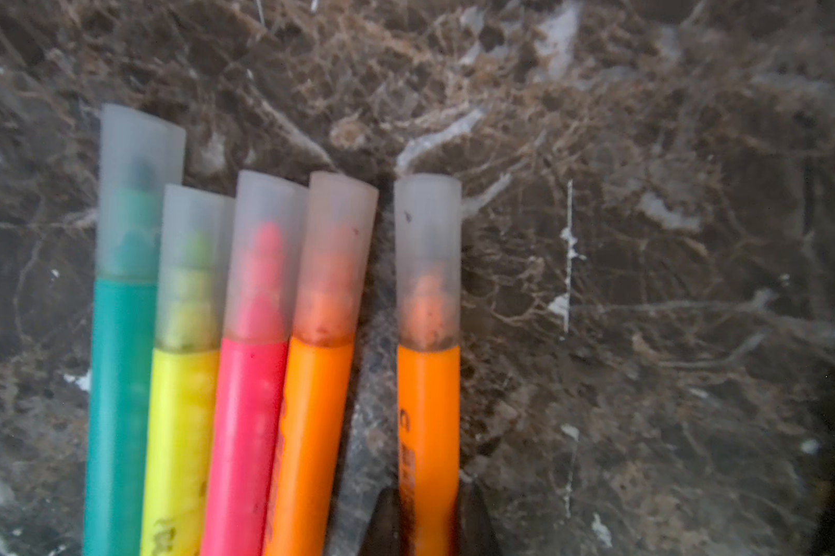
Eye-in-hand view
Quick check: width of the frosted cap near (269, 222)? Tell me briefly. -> About 1.5cm.
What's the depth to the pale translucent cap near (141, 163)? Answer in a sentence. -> The camera is 8.2cm from the pale translucent cap near (141, 163).
